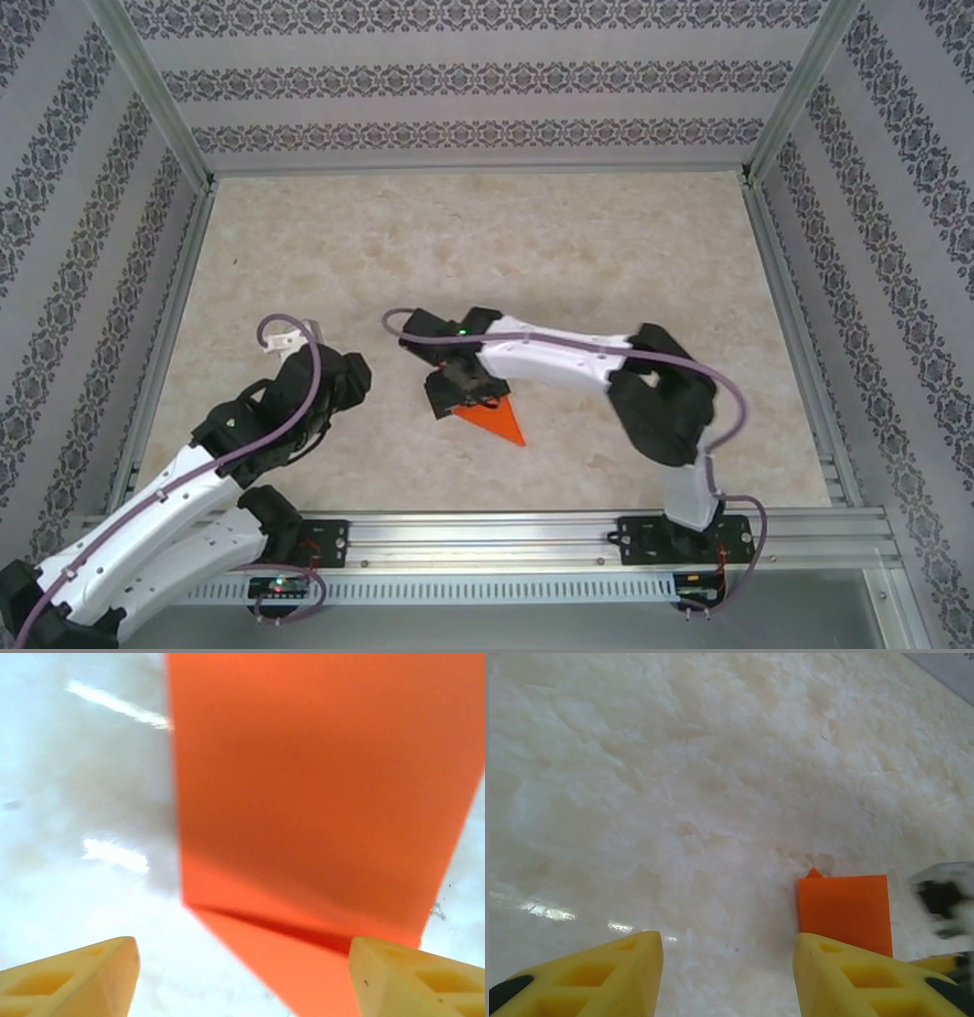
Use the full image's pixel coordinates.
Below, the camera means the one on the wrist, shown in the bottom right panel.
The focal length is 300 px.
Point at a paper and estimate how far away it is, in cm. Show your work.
Pixel: (844, 910)
Edges: (797, 908), (889, 916)
Apparent span = sqrt((889 - 797)**2 + (916 - 908)**2) = 92 px
Actual span ~ 7.5 cm
Depth = focal length * actual span / apparent span = 300 * 7.5 / 92 = 24.5 cm
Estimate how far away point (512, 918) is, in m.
0.192
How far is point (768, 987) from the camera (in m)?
0.251
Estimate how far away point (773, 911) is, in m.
0.271
